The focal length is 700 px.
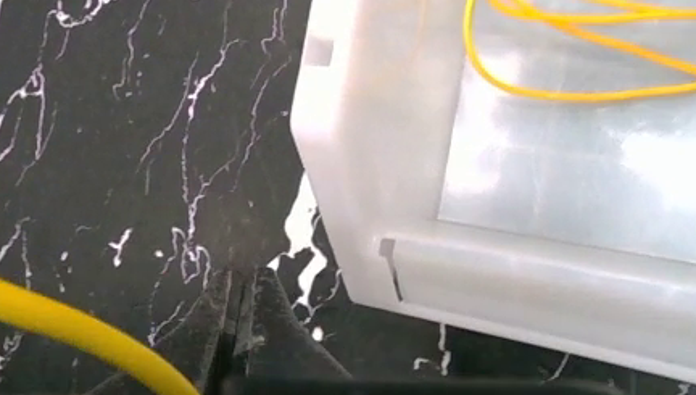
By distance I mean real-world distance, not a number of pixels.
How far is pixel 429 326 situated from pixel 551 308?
56mm

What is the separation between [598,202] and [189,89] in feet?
0.489

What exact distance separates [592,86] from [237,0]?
128 mm

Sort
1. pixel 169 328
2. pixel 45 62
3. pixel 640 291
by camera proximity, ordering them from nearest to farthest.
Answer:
pixel 640 291 < pixel 169 328 < pixel 45 62

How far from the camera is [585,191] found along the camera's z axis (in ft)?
0.648

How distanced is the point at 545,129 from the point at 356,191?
7.0 centimetres

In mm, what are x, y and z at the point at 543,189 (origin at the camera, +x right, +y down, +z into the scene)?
(54, -2, 202)

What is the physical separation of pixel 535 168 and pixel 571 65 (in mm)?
30

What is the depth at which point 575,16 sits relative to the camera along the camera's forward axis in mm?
183

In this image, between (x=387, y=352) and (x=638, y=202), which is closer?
(x=638, y=202)

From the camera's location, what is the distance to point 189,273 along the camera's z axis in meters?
0.253

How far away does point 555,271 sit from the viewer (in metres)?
0.161

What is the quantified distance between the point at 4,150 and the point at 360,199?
8.31 inches

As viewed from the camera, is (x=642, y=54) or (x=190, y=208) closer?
(x=642, y=54)

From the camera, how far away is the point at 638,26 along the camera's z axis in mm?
195

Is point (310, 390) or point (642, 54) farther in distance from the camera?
point (642, 54)

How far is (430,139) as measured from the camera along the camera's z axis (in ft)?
0.656

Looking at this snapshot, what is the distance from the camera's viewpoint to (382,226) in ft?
0.568

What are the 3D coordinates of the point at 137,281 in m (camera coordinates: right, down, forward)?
(-0.081, 0.032, 0.263)

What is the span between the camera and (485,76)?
0.197 metres

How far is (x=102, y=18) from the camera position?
0.929 feet

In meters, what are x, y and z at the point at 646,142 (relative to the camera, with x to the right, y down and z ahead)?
(0.078, -0.014, 0.192)

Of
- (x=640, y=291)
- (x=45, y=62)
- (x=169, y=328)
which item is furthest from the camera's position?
(x=45, y=62)
